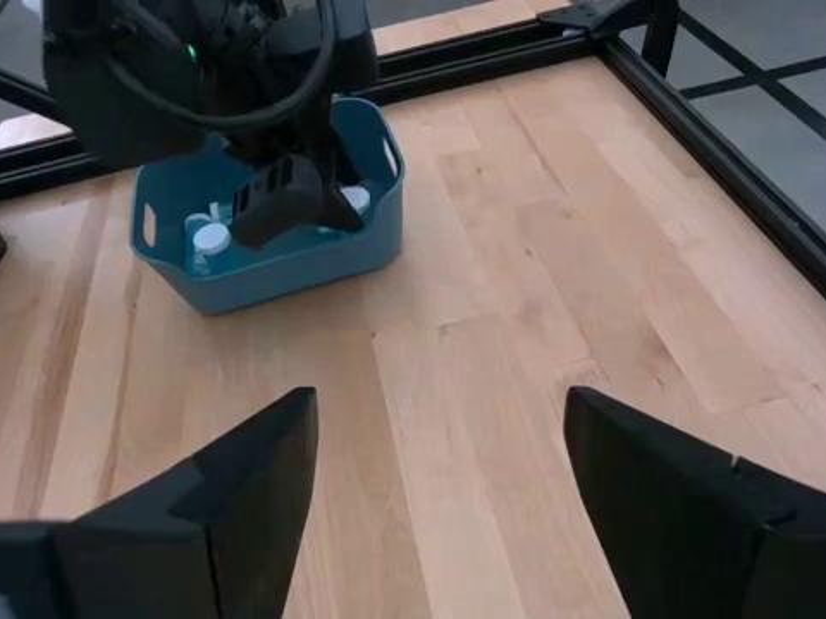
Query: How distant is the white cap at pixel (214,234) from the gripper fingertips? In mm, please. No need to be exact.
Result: 336mm
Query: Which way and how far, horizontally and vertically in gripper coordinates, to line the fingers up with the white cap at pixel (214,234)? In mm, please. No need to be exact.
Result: left by 137mm, down by 34mm
